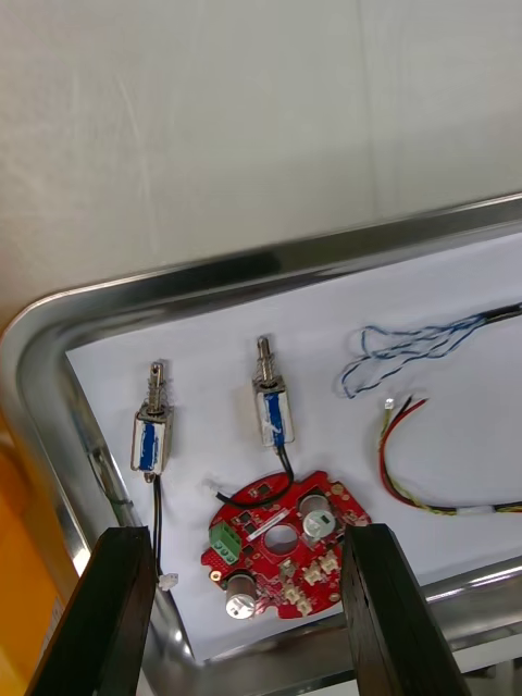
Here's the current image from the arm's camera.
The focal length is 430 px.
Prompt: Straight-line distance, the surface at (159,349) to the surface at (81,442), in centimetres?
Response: roughly 5.7 cm

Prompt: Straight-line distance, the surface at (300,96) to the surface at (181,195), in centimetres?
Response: roughly 6.2 cm

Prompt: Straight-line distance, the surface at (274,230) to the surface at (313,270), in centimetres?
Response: roughly 2.8 cm

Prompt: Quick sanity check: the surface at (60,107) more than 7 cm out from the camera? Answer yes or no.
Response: yes

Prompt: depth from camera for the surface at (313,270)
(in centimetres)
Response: roughly 17.4 cm

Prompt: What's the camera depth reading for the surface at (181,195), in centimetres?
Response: roughly 17.6 cm

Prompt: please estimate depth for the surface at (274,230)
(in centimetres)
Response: roughly 18.6 cm

